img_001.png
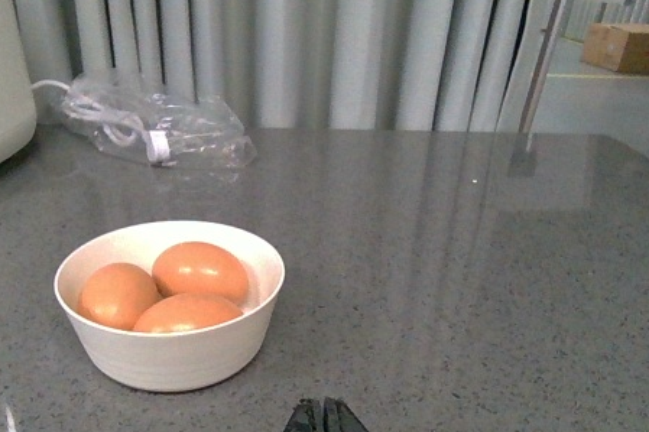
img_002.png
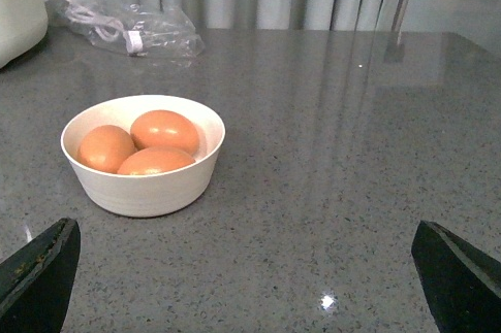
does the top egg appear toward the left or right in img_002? left
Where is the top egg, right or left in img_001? left
